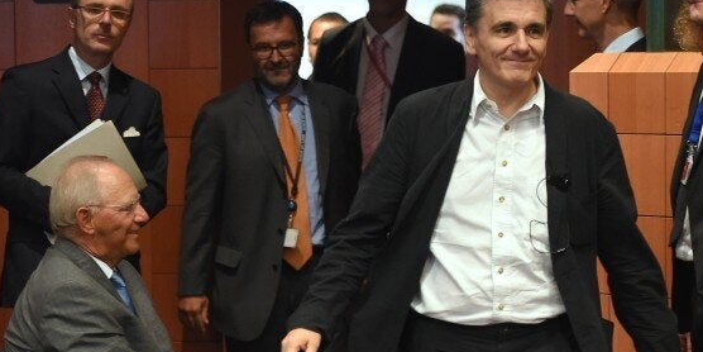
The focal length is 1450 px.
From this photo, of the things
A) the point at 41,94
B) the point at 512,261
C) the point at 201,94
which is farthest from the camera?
the point at 201,94

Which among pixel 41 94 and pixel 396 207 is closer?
pixel 396 207

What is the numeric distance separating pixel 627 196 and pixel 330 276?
0.71 metres

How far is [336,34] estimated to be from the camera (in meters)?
6.05

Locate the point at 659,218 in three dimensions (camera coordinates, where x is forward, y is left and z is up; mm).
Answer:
(4647, -987, -136)

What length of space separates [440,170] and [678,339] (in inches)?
26.6

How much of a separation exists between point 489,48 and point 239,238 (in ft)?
6.01

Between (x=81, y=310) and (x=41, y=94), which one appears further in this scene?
(x=41, y=94)

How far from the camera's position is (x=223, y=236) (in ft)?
16.3

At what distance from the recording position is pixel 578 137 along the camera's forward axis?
327 centimetres

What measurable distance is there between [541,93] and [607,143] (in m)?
0.19

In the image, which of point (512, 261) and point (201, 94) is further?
point (201, 94)

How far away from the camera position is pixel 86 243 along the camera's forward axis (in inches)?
146

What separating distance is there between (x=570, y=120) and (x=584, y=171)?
0.12 meters

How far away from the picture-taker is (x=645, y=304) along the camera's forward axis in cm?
333

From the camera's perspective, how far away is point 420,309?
10.8 feet

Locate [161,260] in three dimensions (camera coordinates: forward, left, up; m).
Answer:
(6.13, 0.81, -0.36)

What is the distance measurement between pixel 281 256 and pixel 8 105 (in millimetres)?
1034

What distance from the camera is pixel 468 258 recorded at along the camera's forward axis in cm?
323

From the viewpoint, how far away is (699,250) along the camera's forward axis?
3.56 m

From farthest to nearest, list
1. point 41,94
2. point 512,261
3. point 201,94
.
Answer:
1. point 201,94
2. point 41,94
3. point 512,261

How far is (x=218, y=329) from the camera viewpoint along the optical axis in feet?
16.3

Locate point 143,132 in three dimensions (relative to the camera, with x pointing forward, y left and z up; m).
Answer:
(4.65, 0.67, 0.14)
